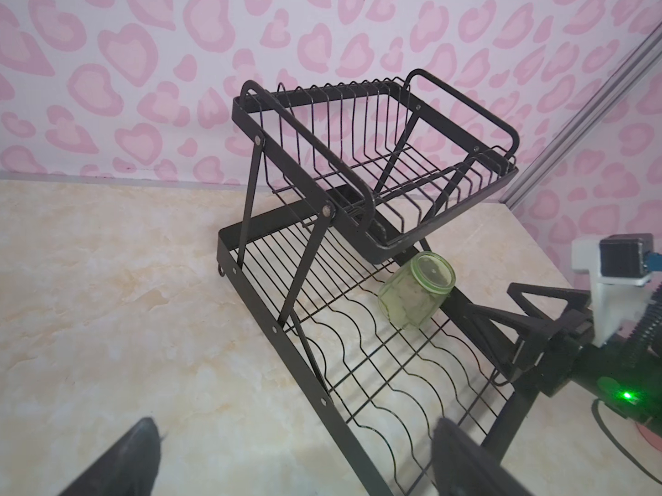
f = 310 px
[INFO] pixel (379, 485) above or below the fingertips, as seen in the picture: Below
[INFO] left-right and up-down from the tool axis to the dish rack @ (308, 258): Right by 1.4 cm, down by 3.7 cm
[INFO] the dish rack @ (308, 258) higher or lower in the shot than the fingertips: Higher
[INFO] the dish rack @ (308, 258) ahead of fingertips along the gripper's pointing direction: 18.9 cm
